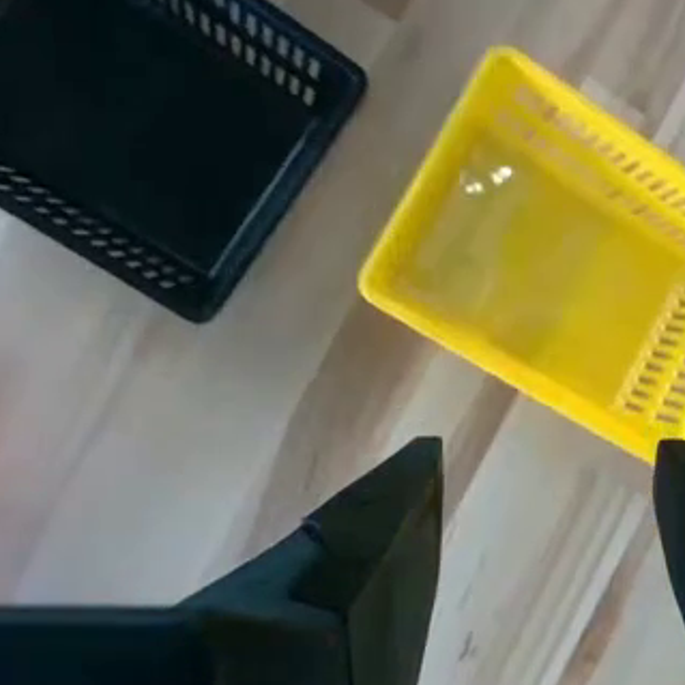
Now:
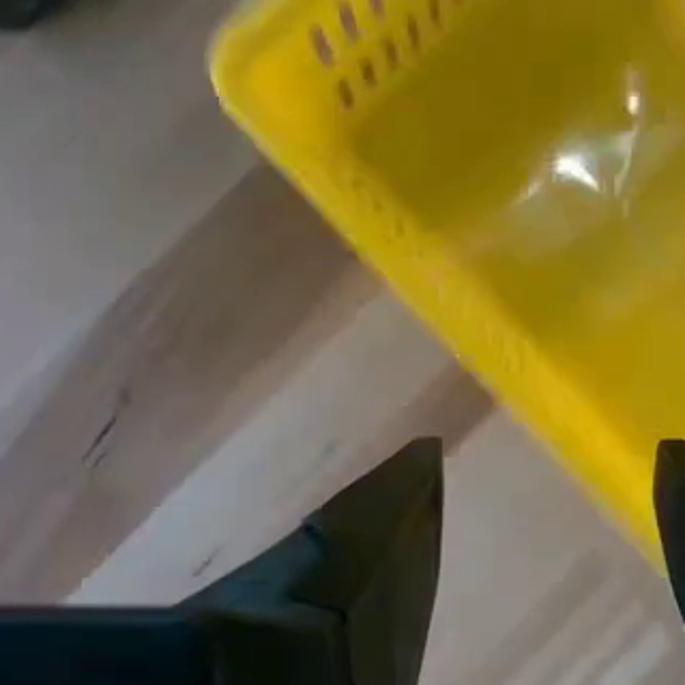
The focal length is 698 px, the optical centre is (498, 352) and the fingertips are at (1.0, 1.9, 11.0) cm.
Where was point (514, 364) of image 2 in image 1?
[522, 374]
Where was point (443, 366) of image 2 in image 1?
[481, 386]
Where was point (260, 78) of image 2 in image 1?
[372, 267]
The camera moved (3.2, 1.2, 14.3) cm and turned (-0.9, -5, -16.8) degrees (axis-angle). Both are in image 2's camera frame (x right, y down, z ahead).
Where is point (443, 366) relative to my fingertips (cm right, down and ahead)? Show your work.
In image 1: (481, 386)
Lens distortion: small
Corrected for the turn = (481, 386) rotated by (0.9, 5, 16.8) degrees = (534, 378)
Shift in x = 534 − 443 = 91 px
Pixels from centre = 534 − 498 = 36 px
Depth = (focal length × move right − pixels from centre × move ahead) / shift = (698 × 3.2 − 36 × 14.3) / 91 = (2233.6 − 514.8) / 91 = 1718.8 / 91 = 18.9 cm
Right of the camera = (x − centre x) × depth / focal length = (443 − 498) × 18.9 / 698 = -1.5 cm
Down from the camera = (y − centre y) × depth / focal length = (366 − 352) × 18.9 / 698 = 0.4 cm
From the fingertips = (right, down, depth) − fingertips = (-1.5, 0.4, 18.9) − (1.0, 1.9, 11.0) = (-2.5, -1.5, 7.9) cm
Between the fingers? no
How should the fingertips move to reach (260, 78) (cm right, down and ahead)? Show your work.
In image 1: (372, 267)
Lens distortion: small
Corrected for the turn = (372, 267) rotated by (0.9, 5, 16.8) degrees = (464, 233)
Shift in x = 464 − 260 = 204 px
Pixels from centre = 464 − 498 = -34 px
Depth = (focal length × move right − pixels from centre × move ahead) / shift = (698 × 3.2 − (-34) × 14.3) / 204 = (2233.6 − (-486.2)) / 204 = 2719.8 / 204 = 13.3 cm
Right of the camera = (x − centre x) × depth / focal length = (260 − 498) × 13.3 / 698 = -4.5 cm
Down from the camera = (y − centre y) × depth / focal length = (78 − 352) × 13.3 / 698 = -5.2 cm
From the fingertips = (right, down, depth) − fingertips = (-4.5, -5.2, 13.3) − (1.0, 1.9, 11.0) = (-5.5, -7.1, 2.3) cm
Between the fingers? no
